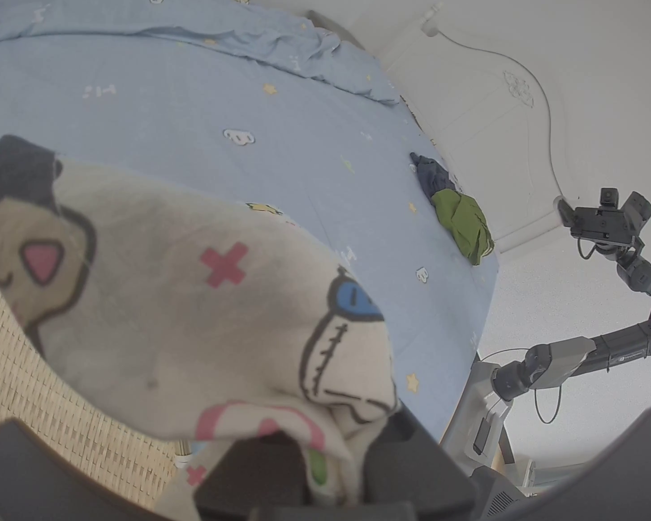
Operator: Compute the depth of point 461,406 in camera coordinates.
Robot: Its depth is about 16.2 inches.
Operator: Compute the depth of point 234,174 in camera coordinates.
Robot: Its depth is about 11.6 inches.
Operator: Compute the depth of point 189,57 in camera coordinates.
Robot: Its depth is about 12.1 inches.
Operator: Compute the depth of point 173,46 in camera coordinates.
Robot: Its depth is about 11.4 inches.
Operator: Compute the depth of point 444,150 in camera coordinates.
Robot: Its depth is about 43.2 inches.
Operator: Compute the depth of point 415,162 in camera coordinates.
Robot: Its depth is about 30.0 inches.
